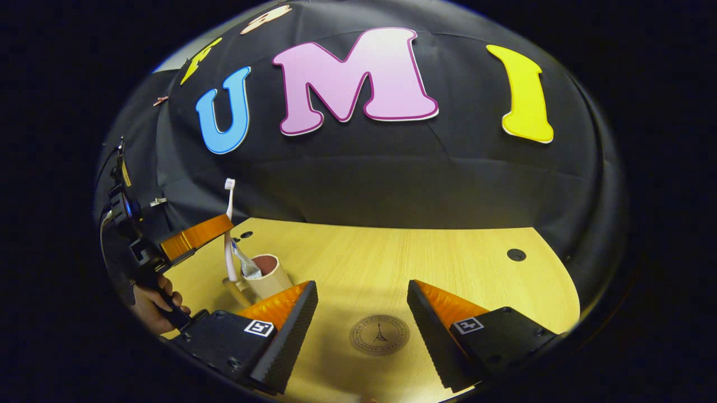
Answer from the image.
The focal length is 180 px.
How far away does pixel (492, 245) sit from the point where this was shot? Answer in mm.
From the lens, pixel (492, 245) is about 348 millimeters away.

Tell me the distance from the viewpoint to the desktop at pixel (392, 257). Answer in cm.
From the viewpoint of this photo, the desktop at pixel (392, 257) is 39.5 centimeters away.

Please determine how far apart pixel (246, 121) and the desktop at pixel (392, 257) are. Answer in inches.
distance from pixel (246, 121) to the desktop at pixel (392, 257) is roughly 22.3 inches

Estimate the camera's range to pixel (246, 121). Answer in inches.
Pixel (246, 121) lies at roughly 15.0 inches from the camera.

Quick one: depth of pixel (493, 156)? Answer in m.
The estimated depth of pixel (493, 156) from the camera is 0.306 meters.

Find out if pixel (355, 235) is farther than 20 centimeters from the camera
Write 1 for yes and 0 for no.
1

